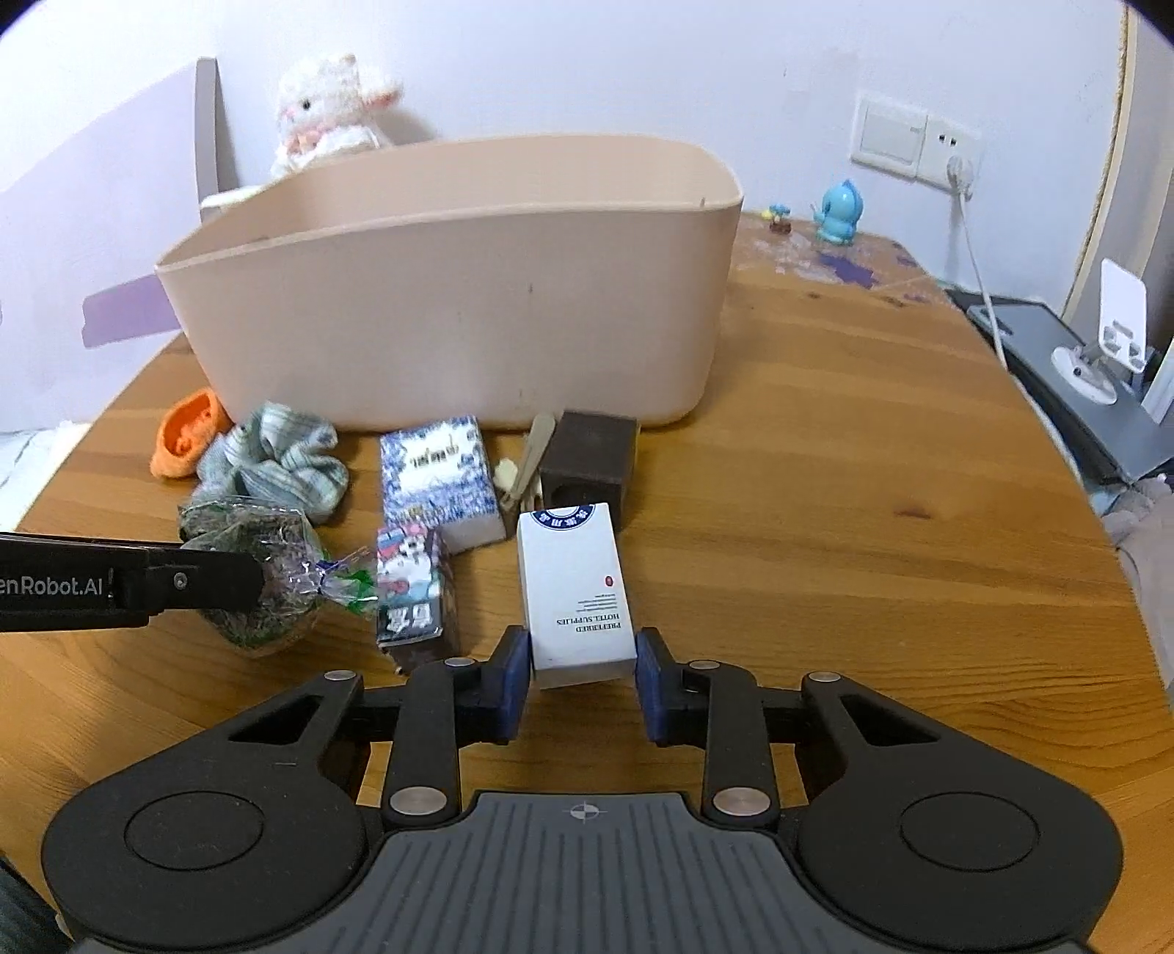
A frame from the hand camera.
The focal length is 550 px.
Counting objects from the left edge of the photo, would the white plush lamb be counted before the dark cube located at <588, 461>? yes
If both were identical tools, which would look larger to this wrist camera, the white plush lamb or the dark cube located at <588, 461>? the dark cube
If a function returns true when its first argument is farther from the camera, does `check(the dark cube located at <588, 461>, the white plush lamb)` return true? no
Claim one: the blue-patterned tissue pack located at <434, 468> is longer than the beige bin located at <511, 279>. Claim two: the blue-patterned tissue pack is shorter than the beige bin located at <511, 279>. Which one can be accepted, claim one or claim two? claim two
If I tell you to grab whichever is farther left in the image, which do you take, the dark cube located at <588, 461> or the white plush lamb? the white plush lamb
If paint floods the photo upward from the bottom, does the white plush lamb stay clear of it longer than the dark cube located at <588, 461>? yes
